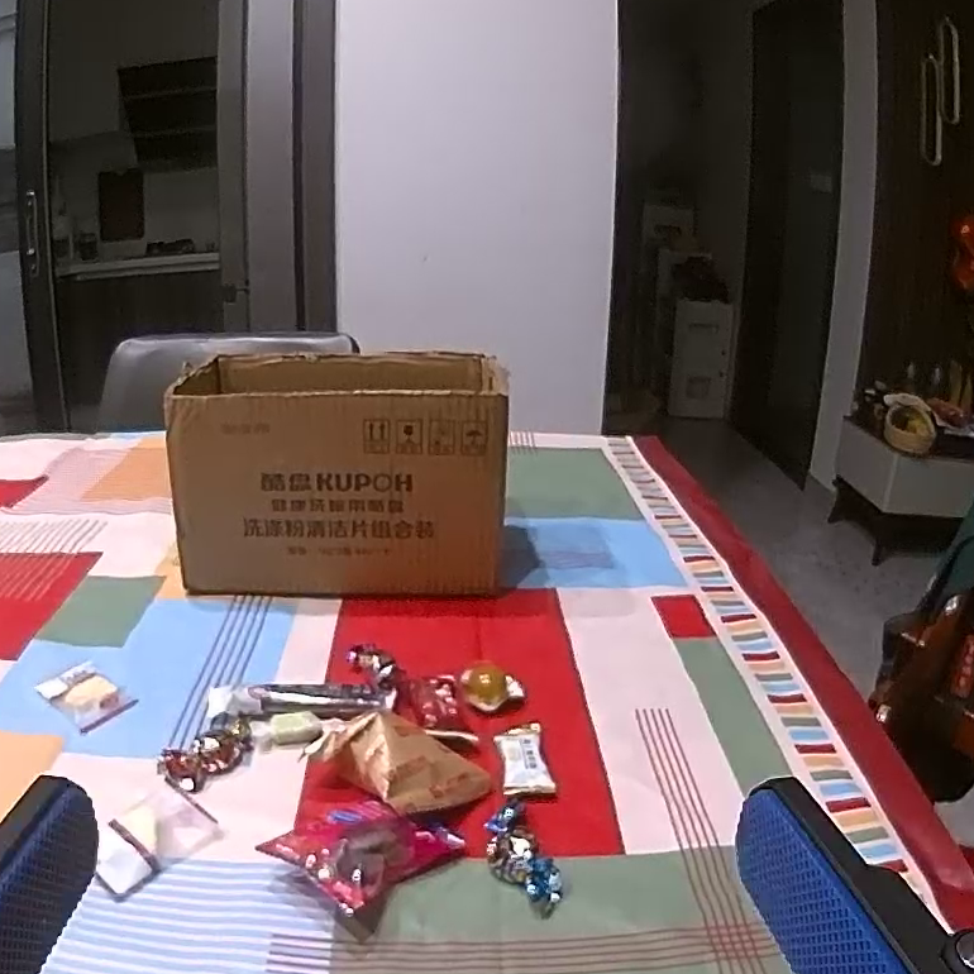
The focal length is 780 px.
Prompt: If every pixel's y were replaced by height minus y, which side would the open brown cardboard box near (x=338, y=487) land on, left or right?
Response: left

Prompt: If arms enter from the left and right edges of the photo and the nearer arm always does the grasp, should the right arm take the open brown cardboard box near (x=338, y=487)?
Response: no

